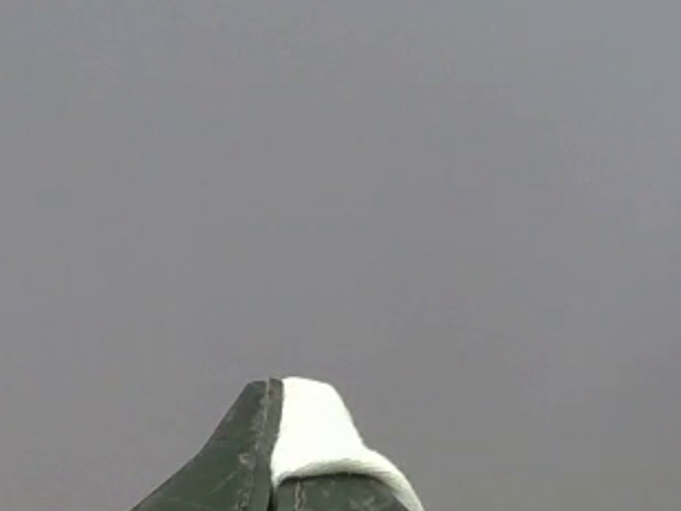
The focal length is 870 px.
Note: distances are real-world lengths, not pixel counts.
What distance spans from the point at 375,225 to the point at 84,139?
20.9 centimetres

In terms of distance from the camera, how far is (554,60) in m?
0.68

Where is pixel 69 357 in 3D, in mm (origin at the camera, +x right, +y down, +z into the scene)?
(-171, 65, 536)

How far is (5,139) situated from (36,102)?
0.097 ft

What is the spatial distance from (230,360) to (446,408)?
0.583ft

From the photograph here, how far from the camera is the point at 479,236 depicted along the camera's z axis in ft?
2.15

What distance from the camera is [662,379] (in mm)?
740

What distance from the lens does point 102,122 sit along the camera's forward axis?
1.771ft

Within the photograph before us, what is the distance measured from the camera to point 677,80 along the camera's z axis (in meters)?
0.72

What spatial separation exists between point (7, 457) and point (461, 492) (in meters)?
0.34

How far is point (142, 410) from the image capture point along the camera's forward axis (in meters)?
0.56

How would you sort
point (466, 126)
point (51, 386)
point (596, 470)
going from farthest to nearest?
point (596, 470) > point (466, 126) > point (51, 386)

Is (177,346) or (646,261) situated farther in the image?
(646,261)

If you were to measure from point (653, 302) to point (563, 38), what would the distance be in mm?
233

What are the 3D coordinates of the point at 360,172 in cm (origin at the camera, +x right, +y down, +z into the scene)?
(1.4, -5.8, 61.4)

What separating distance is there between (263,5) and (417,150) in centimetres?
14.9

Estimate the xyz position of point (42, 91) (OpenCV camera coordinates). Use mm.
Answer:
(-181, -99, 525)

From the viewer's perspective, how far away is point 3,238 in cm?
51.8

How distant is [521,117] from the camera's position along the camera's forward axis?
0.67 meters

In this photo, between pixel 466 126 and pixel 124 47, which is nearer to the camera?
pixel 124 47

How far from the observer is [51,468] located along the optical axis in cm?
53.4

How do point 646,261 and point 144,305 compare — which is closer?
point 144,305

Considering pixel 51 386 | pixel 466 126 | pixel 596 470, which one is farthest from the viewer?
pixel 596 470
